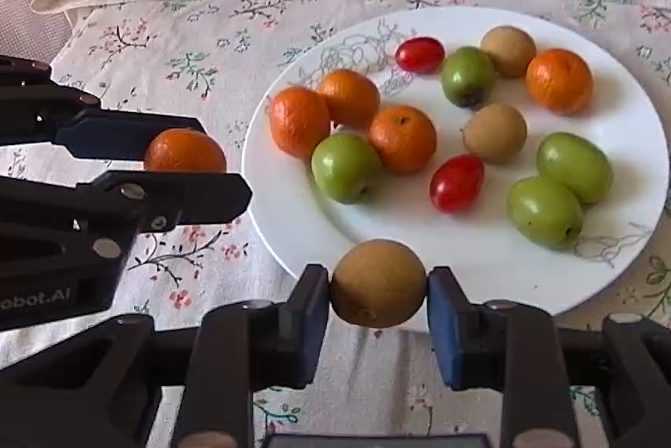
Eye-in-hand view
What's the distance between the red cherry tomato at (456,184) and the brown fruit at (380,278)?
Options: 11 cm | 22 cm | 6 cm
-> 11 cm
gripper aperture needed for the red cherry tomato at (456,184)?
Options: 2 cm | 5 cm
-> 2 cm
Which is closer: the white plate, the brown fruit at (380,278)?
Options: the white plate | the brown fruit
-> the brown fruit
